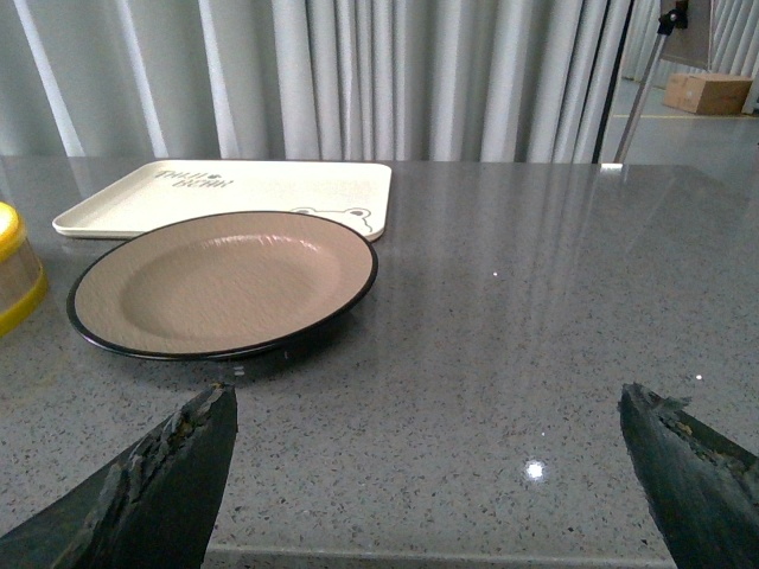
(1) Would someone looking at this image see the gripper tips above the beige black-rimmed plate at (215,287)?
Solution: no
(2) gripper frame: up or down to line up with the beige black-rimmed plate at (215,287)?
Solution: down
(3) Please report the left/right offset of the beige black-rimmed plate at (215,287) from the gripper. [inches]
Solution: 5.7 inches to the left
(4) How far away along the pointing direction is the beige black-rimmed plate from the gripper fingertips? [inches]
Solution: ~10.3 inches
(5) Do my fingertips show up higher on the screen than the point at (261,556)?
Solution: yes
